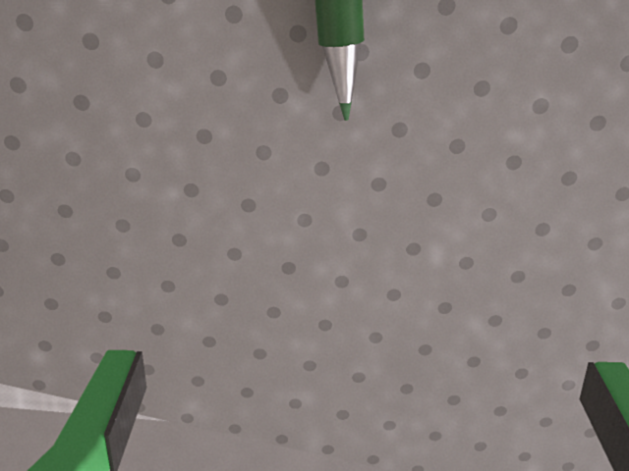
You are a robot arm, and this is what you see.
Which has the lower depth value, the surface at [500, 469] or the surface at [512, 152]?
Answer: The surface at [512, 152]
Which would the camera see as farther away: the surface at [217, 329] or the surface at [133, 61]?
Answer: The surface at [217, 329]
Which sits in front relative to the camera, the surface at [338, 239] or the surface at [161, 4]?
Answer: The surface at [161, 4]
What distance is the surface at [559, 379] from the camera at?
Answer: 0.321 metres
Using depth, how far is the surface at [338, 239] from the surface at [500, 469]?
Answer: 0.155 metres
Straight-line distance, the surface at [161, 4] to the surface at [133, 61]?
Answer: 0.023 metres
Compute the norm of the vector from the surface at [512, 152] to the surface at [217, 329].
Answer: 0.145 metres
